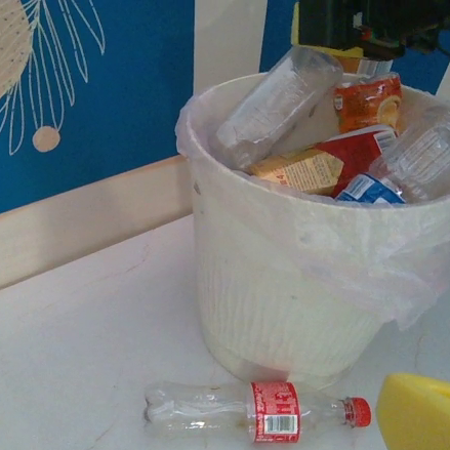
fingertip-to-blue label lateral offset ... 15.1 cm to the right
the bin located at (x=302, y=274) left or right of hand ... right
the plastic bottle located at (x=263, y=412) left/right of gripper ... right
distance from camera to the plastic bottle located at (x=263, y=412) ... 41.5 cm
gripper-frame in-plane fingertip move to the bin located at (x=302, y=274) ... 10.4 cm to the right, 8.9 cm down
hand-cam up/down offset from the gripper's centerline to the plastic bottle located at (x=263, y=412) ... 26.4 cm down
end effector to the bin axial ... 21.3 cm
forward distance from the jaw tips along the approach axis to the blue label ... 23.4 cm
